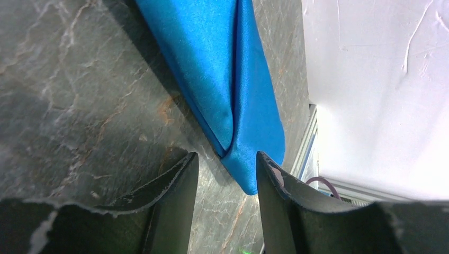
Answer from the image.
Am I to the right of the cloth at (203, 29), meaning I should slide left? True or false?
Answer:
True.
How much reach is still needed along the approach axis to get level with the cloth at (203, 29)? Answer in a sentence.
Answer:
The gripper's remaining advance to be level with the cloth at (203, 29) is 3.0cm.
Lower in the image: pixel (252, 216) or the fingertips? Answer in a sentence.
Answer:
In the image, pixel (252, 216) appears lower than the fingertips.
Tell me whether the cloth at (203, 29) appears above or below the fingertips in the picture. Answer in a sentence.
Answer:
In the picture, the cloth at (203, 29) is above the fingertips.
